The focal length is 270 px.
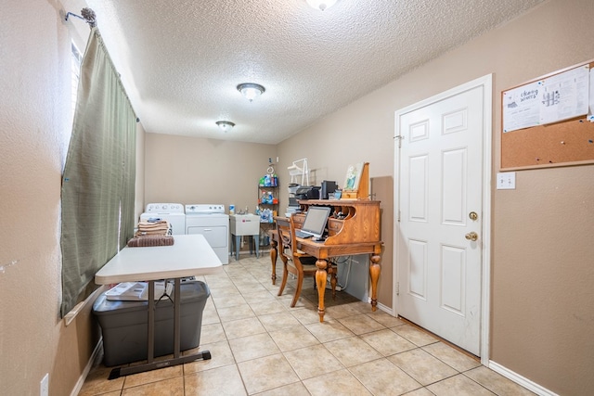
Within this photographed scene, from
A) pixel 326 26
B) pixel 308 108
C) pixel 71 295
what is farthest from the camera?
pixel 308 108

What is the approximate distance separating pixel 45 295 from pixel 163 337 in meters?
0.96

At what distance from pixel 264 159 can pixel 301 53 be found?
3.68 metres

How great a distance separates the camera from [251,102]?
11.0 ft

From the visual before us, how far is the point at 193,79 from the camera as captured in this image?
8.96 ft

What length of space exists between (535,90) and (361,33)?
114cm

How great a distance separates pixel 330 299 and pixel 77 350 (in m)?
2.26

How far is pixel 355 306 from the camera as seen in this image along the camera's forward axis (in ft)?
9.49

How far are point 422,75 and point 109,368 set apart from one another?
326 cm

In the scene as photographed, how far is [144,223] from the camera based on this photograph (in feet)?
9.14

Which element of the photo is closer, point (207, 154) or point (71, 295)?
point (71, 295)

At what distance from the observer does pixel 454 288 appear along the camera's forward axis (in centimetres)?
211

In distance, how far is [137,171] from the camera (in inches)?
159

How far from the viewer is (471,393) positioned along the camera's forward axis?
160 centimetres

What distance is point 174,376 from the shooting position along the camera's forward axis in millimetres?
1742

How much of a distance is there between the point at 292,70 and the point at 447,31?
1250 mm

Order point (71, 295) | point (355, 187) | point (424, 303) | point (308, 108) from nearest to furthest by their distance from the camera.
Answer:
point (71, 295), point (424, 303), point (355, 187), point (308, 108)

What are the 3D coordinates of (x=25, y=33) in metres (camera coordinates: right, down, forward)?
(-0.99, -0.60, 1.00)

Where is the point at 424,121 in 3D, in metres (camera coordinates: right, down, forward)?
(1.10, -0.65, 2.35)

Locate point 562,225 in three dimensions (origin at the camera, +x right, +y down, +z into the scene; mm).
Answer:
(1461, 153, 1503)

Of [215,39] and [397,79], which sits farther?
[397,79]

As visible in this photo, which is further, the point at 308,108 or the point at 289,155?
the point at 289,155

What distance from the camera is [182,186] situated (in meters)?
5.16
